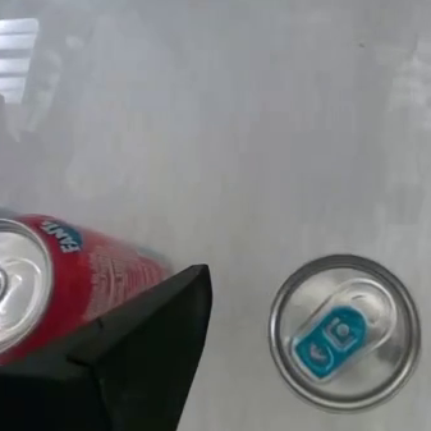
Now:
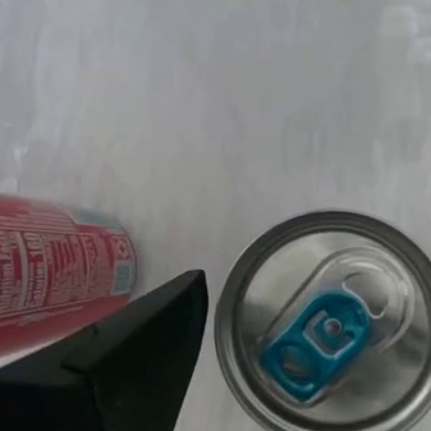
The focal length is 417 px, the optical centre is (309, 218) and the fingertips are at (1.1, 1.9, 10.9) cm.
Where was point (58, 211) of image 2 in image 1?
[128, 245]
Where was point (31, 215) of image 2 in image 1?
[114, 247]
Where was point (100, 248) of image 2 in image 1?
[154, 277]
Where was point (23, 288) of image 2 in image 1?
[110, 300]
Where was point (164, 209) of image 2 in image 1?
[201, 250]
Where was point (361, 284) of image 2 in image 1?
[362, 303]
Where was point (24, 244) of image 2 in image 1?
[112, 268]
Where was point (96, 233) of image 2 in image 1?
[152, 265]
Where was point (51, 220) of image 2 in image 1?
[126, 252]
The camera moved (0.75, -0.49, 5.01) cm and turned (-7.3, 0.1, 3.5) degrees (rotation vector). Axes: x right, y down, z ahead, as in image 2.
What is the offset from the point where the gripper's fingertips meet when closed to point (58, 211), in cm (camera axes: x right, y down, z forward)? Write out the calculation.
In image 1: (128, 245)
Lens distortion: small
Without the rotation = (128, 245) rotated by (7.3, -0.1, -3.5) degrees = (128, 203)
Shift in x = 128 - 58 = 70 px
Pixels from centre = 128 - 309 = -181 px
Depth = (focal length * move right - pixels from centre * move ahead) / shift = (417 * 0.75 - (-181) * 5.01) / 70 = (312.75 - (-906.81)) / 70 = 1219.56 / 70 = 17.4 cm
Right of the camera = (x - centre x) * depth / focal length = (58 - 309) * 17.4 / 417 = -10.5 cm
Down from the camera = (y - centre y) * depth / focal length = (211 - 218) * 17.4 / 417 = -0.3 cm
Offset = (right, down, depth) - fingertips = (-10.5, -0.3, 17.4) - (1.1, 1.9, 10.9) = (-11.6, -2.2, 6.5) cm
Between the fingers? no
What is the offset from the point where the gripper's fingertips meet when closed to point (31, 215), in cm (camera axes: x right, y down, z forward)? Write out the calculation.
In image 1: (114, 247)
Lens distortion: small
Without the rotation = (114, 247) rotated by (7.3, -0.1, -3.5) degrees = (114, 206)
Shift in x = 114 - 31 = 83 px
Pixels from centre = 114 - 309 = -195 px
Depth = (focal length * move right - pixels from centre * move ahead) / shift = (417 * 0.75 - (-195) * 5.01) / 83 = (312.75 - (-976.95)) / 83 = 1289.7 / 83 = 15.5 cm
Right of the camera ≈ -10.5 cm
Down from the camera ≈ -0.1 cm
Offset = (right, down, depth) - fingertips = (-10.5, -0.1, 15.5) - (1.1, 1.9, 10.9) = (-11.6, -2.0, 4.6) cm
Between the fingers? no
